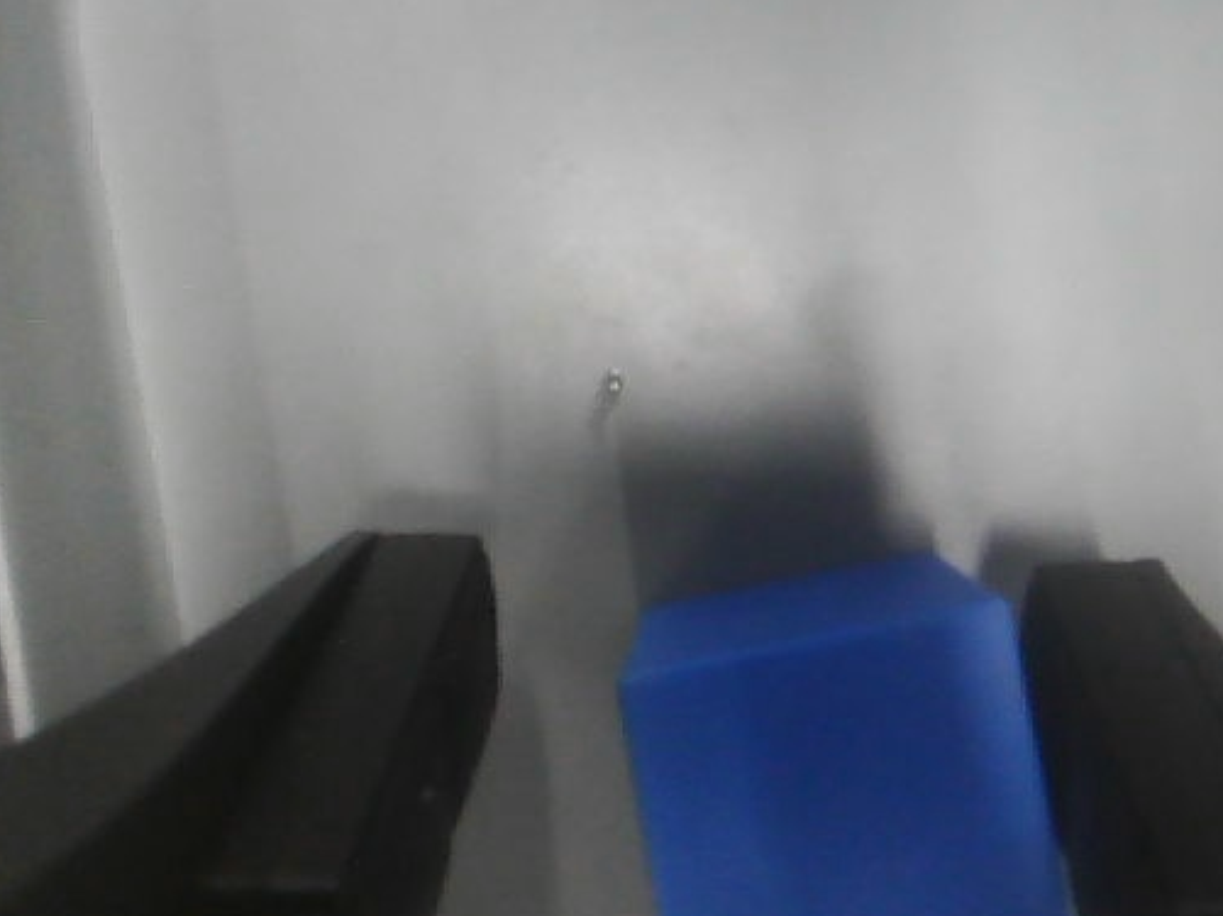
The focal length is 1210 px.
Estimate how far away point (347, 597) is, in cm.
11.2
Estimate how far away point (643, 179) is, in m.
0.142
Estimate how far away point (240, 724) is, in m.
0.088
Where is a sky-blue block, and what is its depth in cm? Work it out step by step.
Pixel: (831, 741)
Opposite edges: (647, 835), (1039, 763)
Span in the image = sqrt((1039 - 647)^2 + (835 - 763)^2) = 399 px
Real span ≈ 3.5 cm
Distance = focal length * real span / span in the image = 1210 * 3.5 / 399 = 10.6 cm
